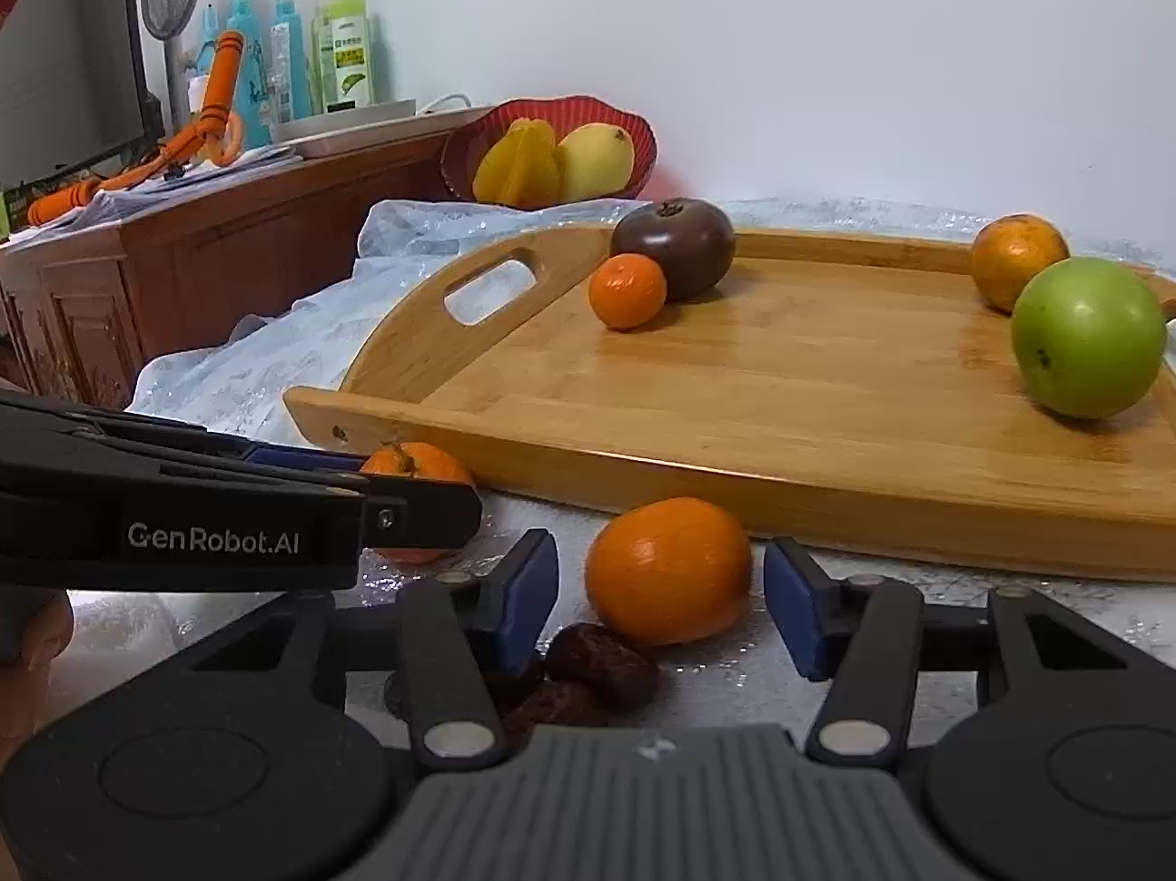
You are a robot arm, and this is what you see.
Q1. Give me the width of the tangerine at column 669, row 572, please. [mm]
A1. 40mm

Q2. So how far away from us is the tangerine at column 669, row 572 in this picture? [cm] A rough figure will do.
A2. 15cm

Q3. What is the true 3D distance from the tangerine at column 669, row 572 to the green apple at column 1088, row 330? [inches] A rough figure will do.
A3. 6in

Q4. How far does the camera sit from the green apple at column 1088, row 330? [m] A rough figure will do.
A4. 0.19m

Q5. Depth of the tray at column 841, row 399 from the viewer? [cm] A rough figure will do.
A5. 25cm

